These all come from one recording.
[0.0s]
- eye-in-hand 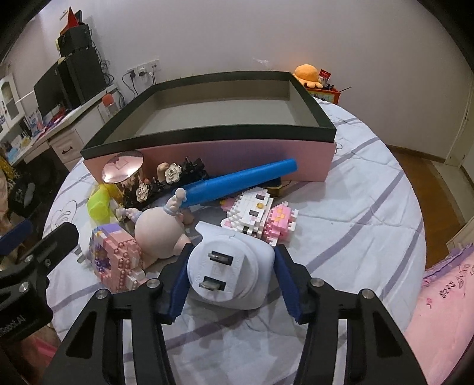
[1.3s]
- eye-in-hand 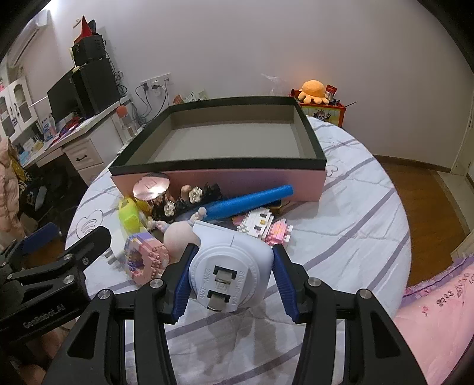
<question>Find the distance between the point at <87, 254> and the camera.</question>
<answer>89 mm</answer>
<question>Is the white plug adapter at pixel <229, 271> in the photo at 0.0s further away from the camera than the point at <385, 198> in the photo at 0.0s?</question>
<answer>No</answer>
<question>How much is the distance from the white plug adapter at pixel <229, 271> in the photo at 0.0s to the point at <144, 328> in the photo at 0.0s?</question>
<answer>47 mm</answer>
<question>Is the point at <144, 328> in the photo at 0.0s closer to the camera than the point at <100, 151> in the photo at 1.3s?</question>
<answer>Yes</answer>
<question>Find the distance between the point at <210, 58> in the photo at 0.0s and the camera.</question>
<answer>863 mm</answer>
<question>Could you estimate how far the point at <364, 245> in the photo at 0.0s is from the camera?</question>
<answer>122 mm</answer>
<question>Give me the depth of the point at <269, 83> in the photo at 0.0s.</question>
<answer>290 mm</answer>
